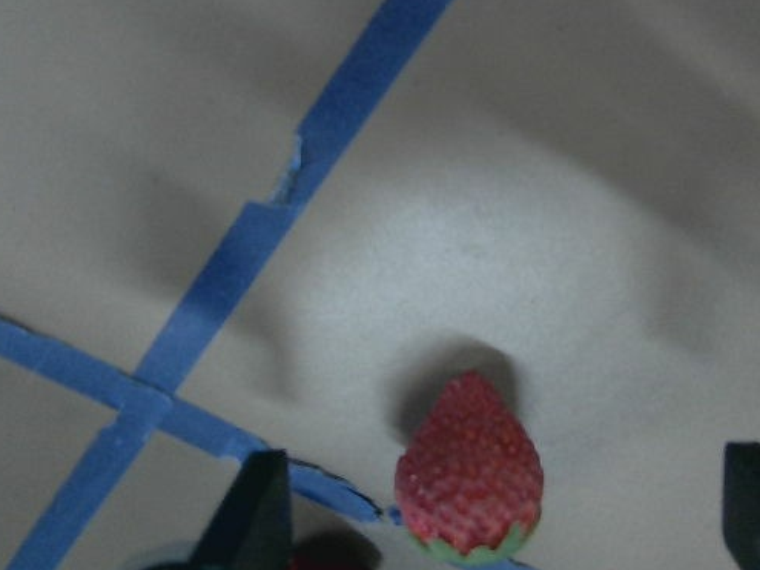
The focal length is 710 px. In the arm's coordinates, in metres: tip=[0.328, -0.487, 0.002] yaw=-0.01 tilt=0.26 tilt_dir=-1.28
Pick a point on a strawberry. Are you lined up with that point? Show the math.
Strawberry: at (467, 478)
Where the gripper would land: (501, 462)
Offset right in the picture ≈ -0.009 m
Offset up in the picture ≈ 0.012 m, ignoring height (the point only appears below the landing spot because of the viewpoint)
Picture right, in the arm's axes = (cos(yaw), sin(yaw)) = (cos(-0.01), sin(-0.01)) = (1.000, -0.010)
Picture up, in the arm's axes = (-sin(yaw), cos(yaw)) = (0.010, 1.000)
Move = offset right × picture right + offset up × picture up = -0.009 × (1.000, -0.010) + 0.012 × (0.010, 1.000) = (-0.009, 0.012) m
New position = tip + move = (0.328, -0.487) + (-0.009, 0.012) = (0.319, -0.475) m
Distance to move = √((-0.009)² + 0.012²) = 0.015 m
Lined up (within 0.02 m)? 0.015 < 0.02, so yes
